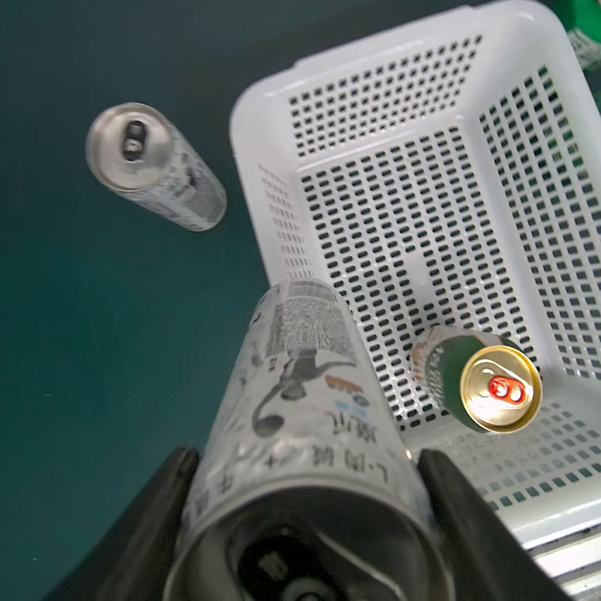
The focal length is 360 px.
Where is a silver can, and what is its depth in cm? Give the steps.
Position in the image: (143, 159)
Edge pixels: (131, 201), (184, 138)
Span in the image = sqrt((184 - 131)**2 + (201 - 138)**2) = 82 px
Actual span ~ 5.1 cm
Distance from the camera = focal length * actual span / span in the image = 360 * 5.1 / 82 = 22.4 cm
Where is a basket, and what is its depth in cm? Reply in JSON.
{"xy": [432, 180], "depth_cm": 35.6}
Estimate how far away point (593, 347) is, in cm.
31.5
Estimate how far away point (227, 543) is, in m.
0.062
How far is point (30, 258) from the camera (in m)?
0.365
